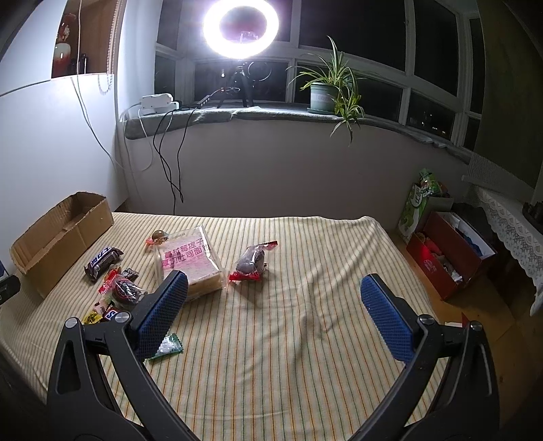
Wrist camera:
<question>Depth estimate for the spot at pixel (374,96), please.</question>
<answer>About 120.1cm from the camera.</answer>
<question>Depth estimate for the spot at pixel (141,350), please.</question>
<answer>About 5.4cm from the camera.</answer>
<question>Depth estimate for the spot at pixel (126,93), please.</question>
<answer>About 56.1cm from the camera.</answer>
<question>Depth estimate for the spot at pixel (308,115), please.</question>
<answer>About 59.9cm from the camera.</answer>
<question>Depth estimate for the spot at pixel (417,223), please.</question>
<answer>About 68.7cm from the camera.</answer>
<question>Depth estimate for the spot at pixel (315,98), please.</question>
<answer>About 63.3cm from the camera.</answer>
